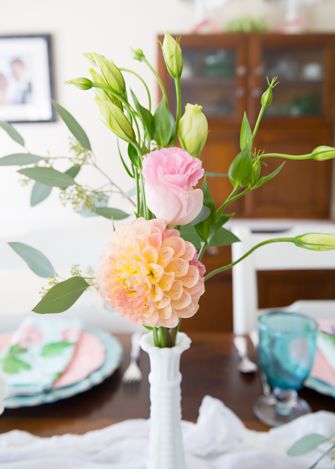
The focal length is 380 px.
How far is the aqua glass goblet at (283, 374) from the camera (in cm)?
59.1
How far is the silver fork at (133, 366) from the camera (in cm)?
70.5
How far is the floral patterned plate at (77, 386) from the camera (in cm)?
63.4
